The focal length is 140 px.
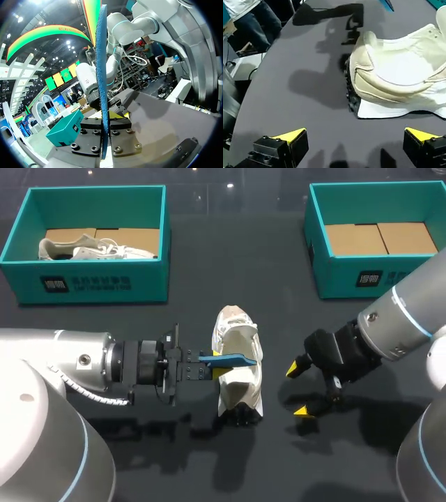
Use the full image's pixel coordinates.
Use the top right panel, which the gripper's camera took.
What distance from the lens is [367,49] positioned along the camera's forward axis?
13.7 centimetres

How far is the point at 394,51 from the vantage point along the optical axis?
17.8 centimetres

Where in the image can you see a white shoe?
(417, 72)

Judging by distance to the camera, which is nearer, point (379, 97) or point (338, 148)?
point (379, 97)

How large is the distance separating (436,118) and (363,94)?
5.51 inches

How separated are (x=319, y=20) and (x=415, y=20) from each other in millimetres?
318

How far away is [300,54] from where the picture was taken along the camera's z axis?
1.095ft

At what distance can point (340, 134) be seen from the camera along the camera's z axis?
0.663 ft

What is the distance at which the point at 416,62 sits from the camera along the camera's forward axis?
0.179m

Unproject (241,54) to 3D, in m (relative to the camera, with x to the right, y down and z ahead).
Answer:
(-1.210, -0.354, 1.406)

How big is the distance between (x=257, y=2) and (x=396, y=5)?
1165mm

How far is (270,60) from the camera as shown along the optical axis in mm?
349

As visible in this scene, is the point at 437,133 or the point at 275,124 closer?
the point at 437,133

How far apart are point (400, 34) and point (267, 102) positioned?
0.366 meters

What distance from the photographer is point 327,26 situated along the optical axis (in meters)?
0.395

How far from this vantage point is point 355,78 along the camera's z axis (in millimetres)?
164

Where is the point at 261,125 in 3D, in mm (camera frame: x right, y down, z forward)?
(-152, 82, 237)

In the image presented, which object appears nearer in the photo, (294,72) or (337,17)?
(294,72)
